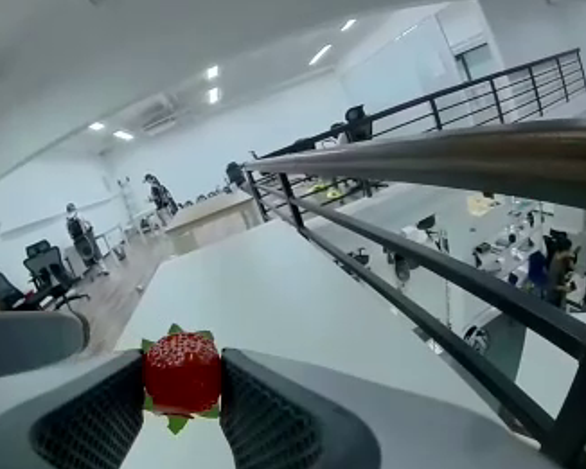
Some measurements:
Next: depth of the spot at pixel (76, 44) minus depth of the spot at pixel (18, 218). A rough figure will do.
About -0.9 m.
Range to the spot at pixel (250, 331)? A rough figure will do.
About 0.5 m.
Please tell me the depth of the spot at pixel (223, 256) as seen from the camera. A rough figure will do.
About 1.0 m.
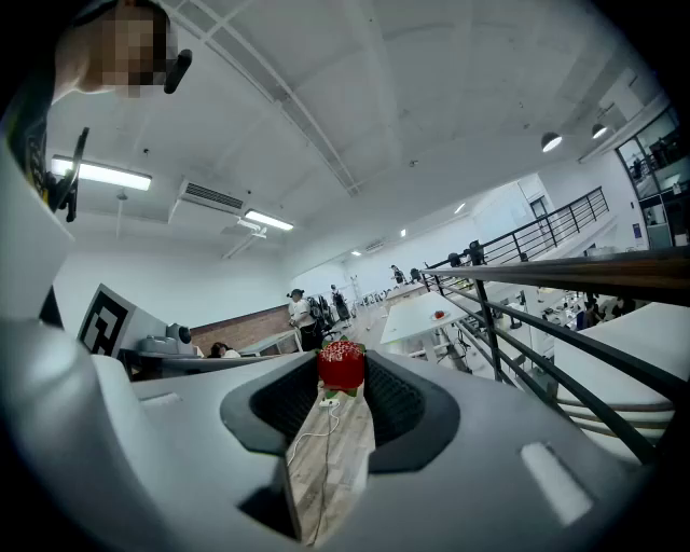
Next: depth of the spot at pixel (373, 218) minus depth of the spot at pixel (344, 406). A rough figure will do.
About 2.4 m.
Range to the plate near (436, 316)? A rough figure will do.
About 1.0 m.
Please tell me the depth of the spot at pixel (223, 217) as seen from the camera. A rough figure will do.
About 2.0 m.
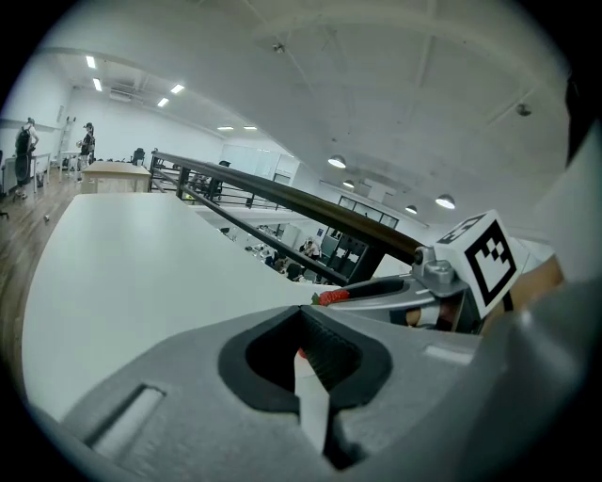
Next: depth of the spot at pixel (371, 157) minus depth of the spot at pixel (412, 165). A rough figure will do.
About 1.0 m.
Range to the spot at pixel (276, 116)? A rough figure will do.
About 2.8 m.
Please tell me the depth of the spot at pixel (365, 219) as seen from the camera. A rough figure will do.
About 0.4 m.
